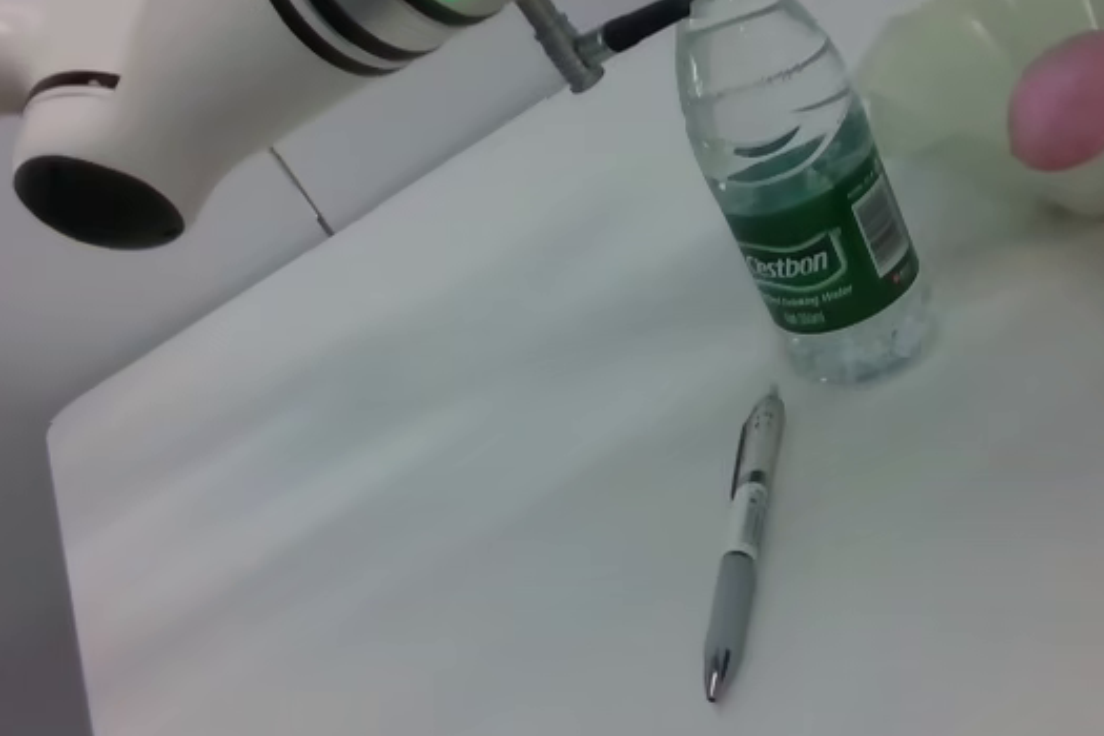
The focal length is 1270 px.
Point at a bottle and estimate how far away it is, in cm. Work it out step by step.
Location: (777, 120)
Opposite edges: (716, 197), (867, 127)
Apparent size = sqrt((867 - 716)^2 + (197 - 127)^2) = 166 px
Physical size: about 5.6 cm
Distance from the camera = focal length * physical size / apparent size = 1270 * 5.6 / 166 = 42.8 cm
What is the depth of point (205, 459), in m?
0.673
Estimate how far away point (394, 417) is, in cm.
61.8
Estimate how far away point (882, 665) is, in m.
0.365
